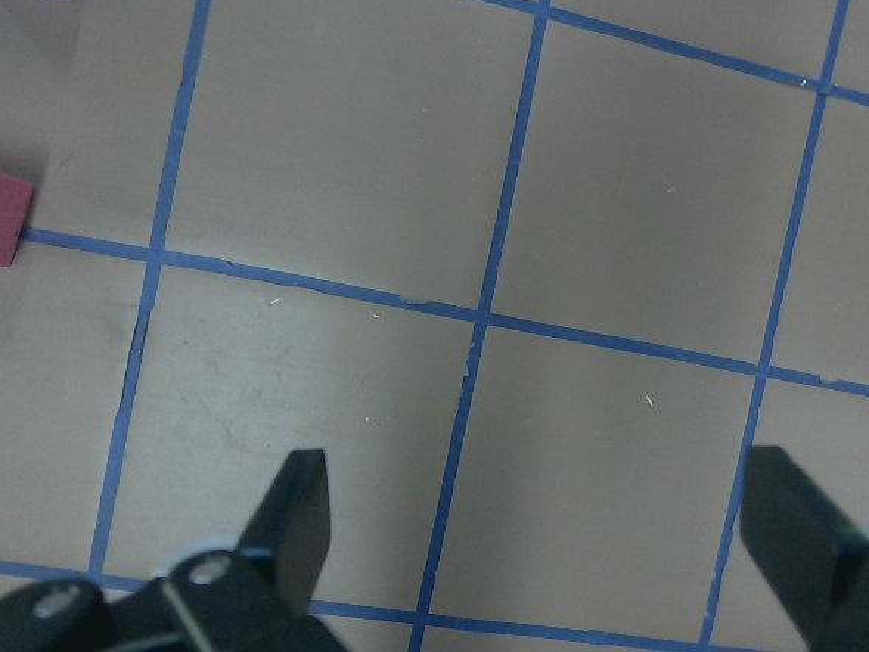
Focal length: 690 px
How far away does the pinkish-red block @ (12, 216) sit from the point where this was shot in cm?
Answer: around 45.3cm
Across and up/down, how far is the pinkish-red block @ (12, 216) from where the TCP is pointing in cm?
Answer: 32.9cm to the left; 2.9cm up
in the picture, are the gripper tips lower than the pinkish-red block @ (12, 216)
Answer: yes
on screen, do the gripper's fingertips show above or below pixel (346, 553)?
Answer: above
